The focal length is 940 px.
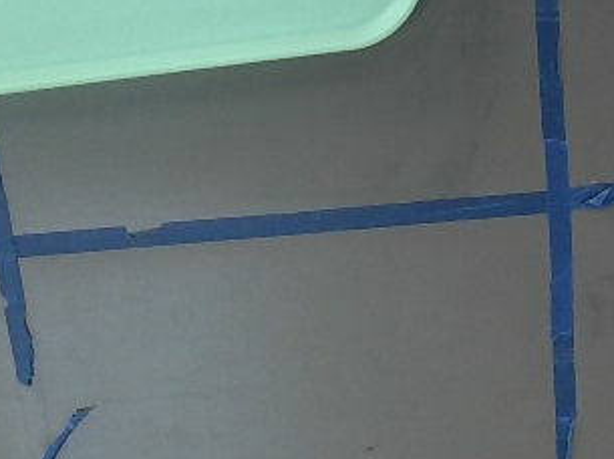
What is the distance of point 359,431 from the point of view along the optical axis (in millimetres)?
427

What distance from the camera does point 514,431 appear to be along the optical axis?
0.420 metres

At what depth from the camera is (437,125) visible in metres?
0.401

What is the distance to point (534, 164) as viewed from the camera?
1.311ft

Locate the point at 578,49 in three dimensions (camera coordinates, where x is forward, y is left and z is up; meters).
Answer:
(0.390, -0.114, 0.076)

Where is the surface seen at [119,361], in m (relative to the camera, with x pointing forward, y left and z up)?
(0.432, 0.084, -0.060)

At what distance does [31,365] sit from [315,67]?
7.26 inches

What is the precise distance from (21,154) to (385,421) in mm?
196

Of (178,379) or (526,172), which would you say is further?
(178,379)

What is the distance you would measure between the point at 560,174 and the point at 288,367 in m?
0.149

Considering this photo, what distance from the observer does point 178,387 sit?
0.432 meters

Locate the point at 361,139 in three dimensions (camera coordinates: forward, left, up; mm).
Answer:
(405, -24, 38)

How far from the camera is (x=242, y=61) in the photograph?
1.292 ft

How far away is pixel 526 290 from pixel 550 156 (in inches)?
2.38

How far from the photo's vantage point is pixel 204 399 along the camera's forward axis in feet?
1.415

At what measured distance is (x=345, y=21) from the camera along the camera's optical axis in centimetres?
39.5

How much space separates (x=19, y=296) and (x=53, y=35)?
0.114m

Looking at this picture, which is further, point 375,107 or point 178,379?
point 178,379

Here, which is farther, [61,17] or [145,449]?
[145,449]

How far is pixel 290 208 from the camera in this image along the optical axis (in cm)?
41.3

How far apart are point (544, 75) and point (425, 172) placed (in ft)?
0.212
